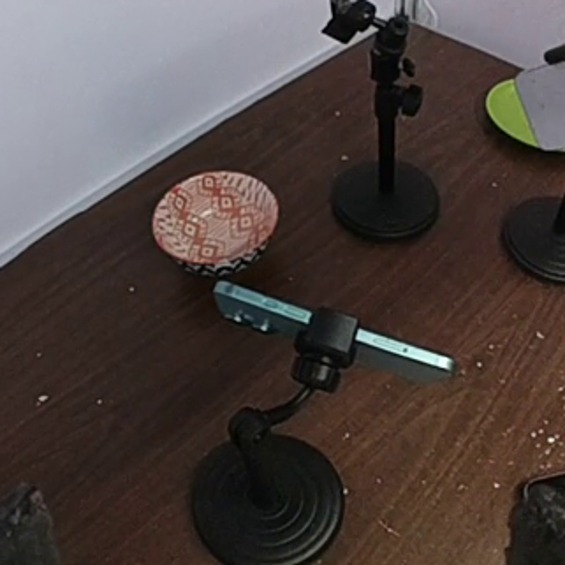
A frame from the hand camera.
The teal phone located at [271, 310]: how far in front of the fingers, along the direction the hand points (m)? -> Around 0.211 meters.
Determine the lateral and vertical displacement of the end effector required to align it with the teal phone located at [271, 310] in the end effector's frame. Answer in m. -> Left by 0.005 meters, down by 0.091 meters.
